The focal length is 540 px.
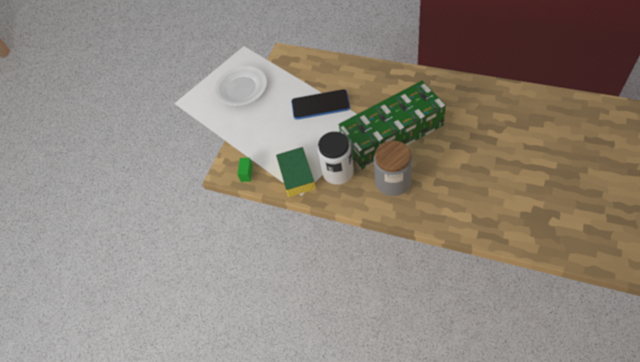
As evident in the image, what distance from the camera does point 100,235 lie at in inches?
98.19

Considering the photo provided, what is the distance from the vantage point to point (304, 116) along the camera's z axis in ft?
4.88

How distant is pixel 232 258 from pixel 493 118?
1.35 meters

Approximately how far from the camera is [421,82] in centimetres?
140.0

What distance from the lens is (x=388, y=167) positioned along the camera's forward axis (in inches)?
48.50

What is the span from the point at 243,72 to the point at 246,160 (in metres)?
0.34

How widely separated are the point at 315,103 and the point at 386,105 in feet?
0.74

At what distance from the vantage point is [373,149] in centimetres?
133.5

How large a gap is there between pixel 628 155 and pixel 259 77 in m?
1.00

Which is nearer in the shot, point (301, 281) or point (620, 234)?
point (620, 234)

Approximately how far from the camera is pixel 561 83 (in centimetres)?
229.5

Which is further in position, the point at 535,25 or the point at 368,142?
the point at 535,25

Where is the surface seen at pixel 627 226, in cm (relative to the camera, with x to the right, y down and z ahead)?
(69.5, 10.3, 121.1)

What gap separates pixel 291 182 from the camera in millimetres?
1337

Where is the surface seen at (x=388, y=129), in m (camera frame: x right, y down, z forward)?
(0.169, -0.127, 1.332)

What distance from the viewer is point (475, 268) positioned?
2.19m

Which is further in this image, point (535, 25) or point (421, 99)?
point (535, 25)
